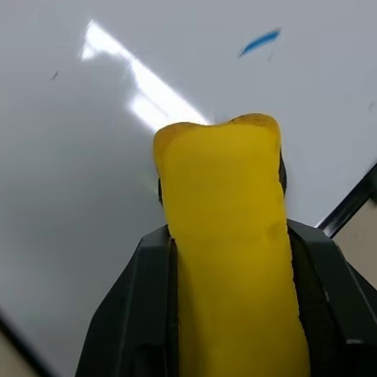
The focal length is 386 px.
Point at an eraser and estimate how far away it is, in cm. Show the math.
Location: (235, 262)
Edges: (178, 270), (291, 257)
Span in the image = sqrt((291 - 178)**2 + (270 - 257)**2) = 114 px
True span ~ 2.4 cm
Depth = focal length * true span / span in the image = 386 * 2.4 / 114 = 8.1 cm
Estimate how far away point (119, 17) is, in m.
0.137
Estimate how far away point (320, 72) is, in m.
0.126
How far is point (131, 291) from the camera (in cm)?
7.0
